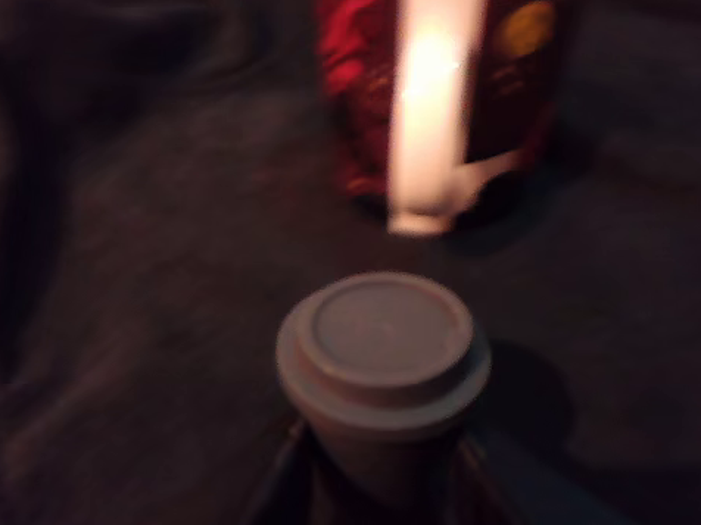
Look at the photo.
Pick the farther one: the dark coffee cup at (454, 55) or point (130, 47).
point (130, 47)
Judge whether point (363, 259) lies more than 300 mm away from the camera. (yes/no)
No
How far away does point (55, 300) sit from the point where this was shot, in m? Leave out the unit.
0.200
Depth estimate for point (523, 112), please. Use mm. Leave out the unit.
191
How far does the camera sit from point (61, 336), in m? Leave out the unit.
0.188
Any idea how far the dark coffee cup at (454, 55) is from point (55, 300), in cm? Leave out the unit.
13.4
